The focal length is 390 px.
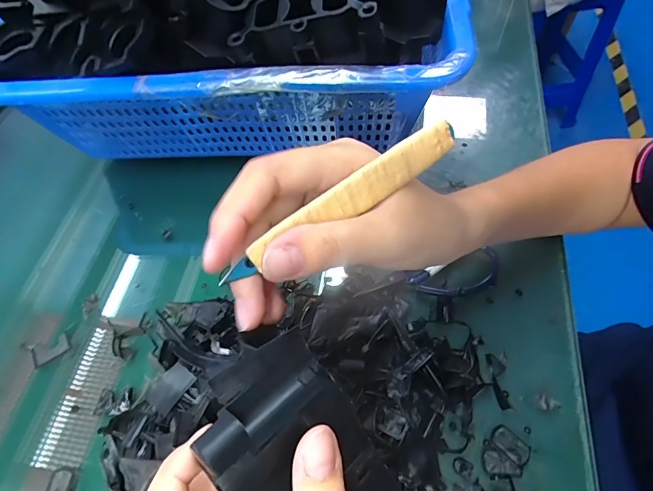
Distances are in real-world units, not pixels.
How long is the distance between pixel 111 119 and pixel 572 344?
1.309ft

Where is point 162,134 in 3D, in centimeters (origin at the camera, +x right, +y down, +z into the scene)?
(-14.4, -9.8, 34.7)

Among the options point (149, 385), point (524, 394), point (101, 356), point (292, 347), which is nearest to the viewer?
point (292, 347)

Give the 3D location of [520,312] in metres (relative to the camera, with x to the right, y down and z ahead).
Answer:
(0.149, 0.051, 0.304)

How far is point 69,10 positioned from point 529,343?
0.41m

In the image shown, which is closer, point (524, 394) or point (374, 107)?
point (524, 394)

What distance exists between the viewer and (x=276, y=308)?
0.567ft

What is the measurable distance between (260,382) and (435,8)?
0.910ft

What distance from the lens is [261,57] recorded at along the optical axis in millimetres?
274

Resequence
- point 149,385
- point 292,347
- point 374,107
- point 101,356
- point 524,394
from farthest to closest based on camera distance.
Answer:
point 101,356 → point 374,107 → point 524,394 → point 149,385 → point 292,347

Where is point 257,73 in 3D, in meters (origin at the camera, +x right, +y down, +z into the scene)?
(-0.047, -0.117, 0.269)

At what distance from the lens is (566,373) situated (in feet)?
0.92

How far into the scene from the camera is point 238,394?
0.441ft

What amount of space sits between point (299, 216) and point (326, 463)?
87 millimetres

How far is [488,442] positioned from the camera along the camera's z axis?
0.26 metres

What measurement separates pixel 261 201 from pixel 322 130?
0.21 metres

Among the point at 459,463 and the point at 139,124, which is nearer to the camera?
the point at 459,463

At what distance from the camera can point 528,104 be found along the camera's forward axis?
41.7cm

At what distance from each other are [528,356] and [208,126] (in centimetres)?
31.0

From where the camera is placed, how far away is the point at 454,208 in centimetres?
18.8

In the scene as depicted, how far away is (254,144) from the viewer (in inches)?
14.34

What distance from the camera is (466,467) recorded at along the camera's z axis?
0.25 meters

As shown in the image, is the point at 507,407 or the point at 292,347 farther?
the point at 507,407
